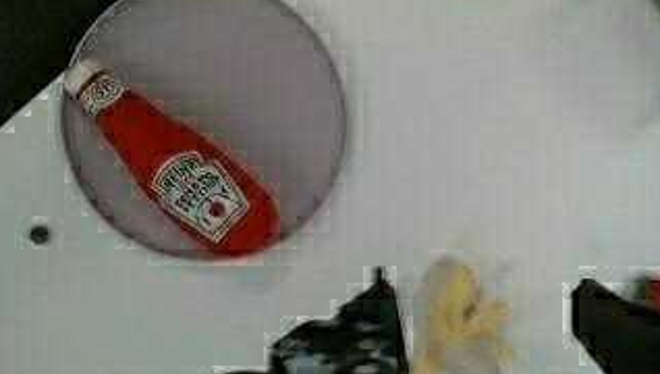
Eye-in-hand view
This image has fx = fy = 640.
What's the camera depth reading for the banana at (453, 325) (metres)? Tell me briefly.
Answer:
Roughly 0.584m from the viewpoint.
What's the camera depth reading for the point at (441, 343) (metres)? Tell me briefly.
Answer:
Roughly 0.584m from the viewpoint.
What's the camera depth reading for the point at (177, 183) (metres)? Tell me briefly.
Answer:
Roughly 0.528m from the viewpoint.
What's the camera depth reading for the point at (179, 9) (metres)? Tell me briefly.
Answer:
Roughly 0.581m from the viewpoint.
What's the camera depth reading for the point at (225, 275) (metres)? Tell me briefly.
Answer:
Roughly 0.580m from the viewpoint.
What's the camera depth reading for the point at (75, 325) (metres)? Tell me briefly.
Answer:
Roughly 0.581m from the viewpoint.
